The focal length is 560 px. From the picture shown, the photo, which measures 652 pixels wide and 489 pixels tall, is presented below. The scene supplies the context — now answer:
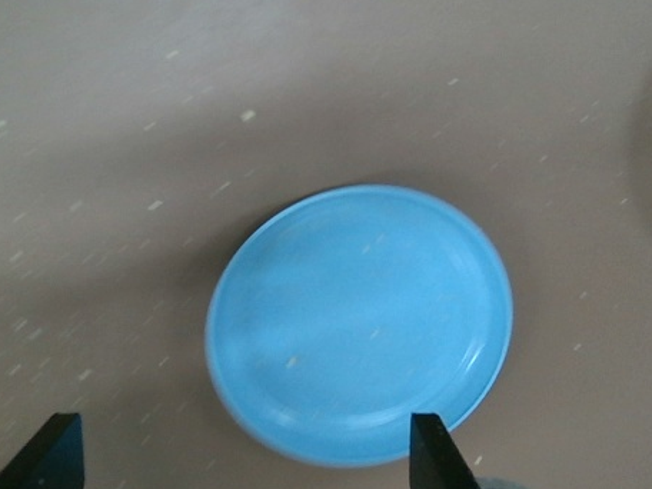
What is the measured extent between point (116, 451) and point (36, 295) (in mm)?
128

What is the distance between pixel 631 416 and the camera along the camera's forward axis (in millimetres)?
456

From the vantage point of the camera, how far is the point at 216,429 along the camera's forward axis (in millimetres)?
400

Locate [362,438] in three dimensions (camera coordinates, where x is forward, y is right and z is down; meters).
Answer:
(0.403, 0.025, 0.137)

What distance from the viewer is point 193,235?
0.354 meters

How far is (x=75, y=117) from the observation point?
1.047 feet

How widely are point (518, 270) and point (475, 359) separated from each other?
2.71 inches

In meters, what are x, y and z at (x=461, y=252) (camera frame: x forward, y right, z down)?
(0.371, 0.088, 0.005)

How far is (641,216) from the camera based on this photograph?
1.326 feet

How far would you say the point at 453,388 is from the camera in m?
0.403

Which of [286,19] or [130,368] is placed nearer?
[286,19]

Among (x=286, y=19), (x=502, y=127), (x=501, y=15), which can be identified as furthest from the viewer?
(x=502, y=127)

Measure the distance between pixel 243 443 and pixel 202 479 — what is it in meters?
0.042

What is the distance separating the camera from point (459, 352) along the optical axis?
1.305ft

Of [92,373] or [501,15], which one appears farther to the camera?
[92,373]

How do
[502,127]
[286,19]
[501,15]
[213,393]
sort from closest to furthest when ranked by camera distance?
[286,19], [501,15], [502,127], [213,393]

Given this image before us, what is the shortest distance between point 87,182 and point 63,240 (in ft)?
0.137

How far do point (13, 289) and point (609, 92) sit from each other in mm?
410

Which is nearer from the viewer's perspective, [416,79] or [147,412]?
[416,79]

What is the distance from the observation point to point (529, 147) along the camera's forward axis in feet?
1.228

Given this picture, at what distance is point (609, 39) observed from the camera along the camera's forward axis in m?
0.361

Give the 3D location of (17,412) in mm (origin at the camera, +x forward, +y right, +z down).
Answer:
(370, -212, 116)

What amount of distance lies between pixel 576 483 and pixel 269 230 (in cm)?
33.4
